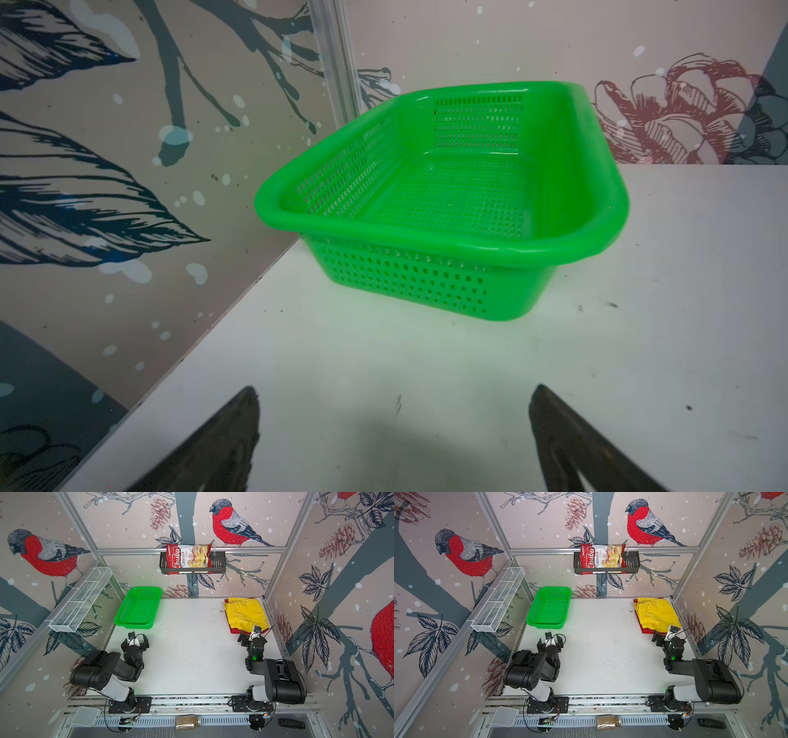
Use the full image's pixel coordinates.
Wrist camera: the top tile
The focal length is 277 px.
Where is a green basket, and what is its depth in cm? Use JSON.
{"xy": [426, 240], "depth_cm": 15.0}
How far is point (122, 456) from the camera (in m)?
0.179
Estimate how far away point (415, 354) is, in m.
0.205
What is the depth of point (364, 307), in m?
0.247
